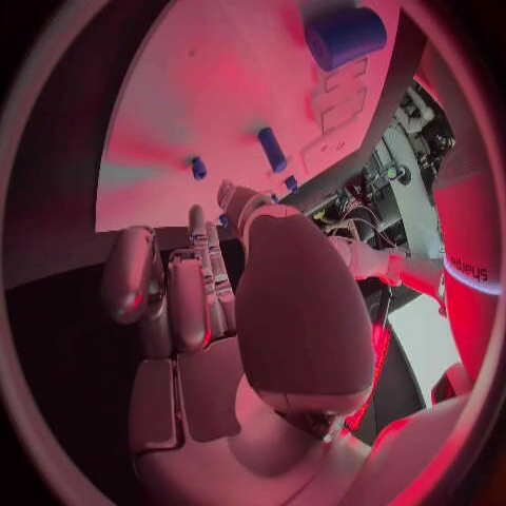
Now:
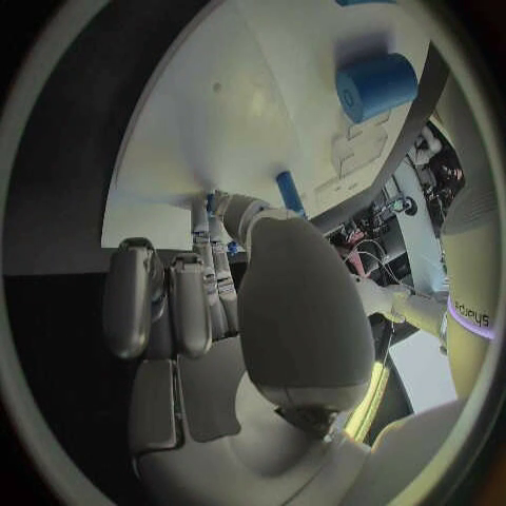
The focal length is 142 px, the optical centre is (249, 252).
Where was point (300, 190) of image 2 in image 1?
[285, 150]
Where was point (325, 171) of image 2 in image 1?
[308, 129]
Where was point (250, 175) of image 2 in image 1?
[232, 137]
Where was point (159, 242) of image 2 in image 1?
[151, 221]
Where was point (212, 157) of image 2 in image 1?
[193, 121]
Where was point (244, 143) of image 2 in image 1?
[222, 105]
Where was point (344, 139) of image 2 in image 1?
[322, 94]
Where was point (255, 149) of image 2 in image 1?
[234, 109]
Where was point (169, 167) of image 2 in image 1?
[153, 136]
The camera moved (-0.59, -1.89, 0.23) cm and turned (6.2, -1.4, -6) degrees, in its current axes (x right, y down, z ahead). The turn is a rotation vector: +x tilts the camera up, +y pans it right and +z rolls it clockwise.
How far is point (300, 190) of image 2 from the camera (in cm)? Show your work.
In image 1: (285, 150)
Lens distortion: too large to triangulate
Depth by eye ≈ 19.2 cm
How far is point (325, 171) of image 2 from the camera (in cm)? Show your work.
In image 1: (308, 129)
Lens distortion: too large to triangulate
Depth by eye ≈ 16.4 cm
